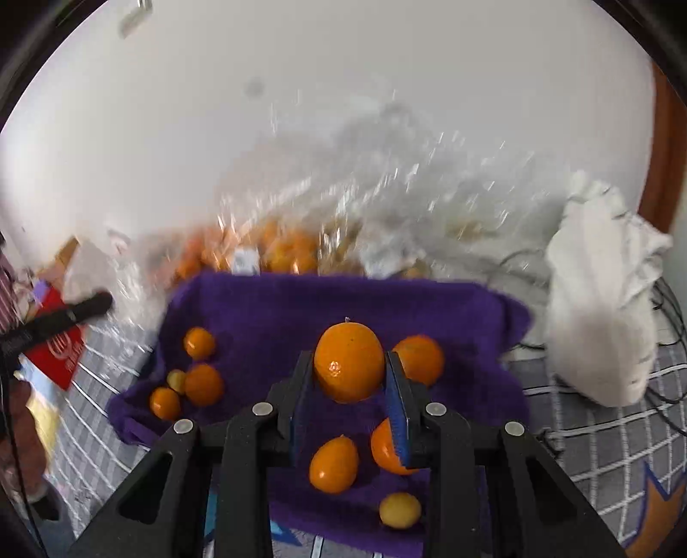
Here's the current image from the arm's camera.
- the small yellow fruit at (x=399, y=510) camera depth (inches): 4.5
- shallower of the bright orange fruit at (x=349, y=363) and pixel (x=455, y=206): bright orange fruit at (x=349, y=363)
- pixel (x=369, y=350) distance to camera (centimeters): 10.8
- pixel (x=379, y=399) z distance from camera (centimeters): 19.1
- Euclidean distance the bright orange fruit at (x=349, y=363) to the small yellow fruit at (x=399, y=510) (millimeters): 104
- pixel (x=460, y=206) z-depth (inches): 10.5
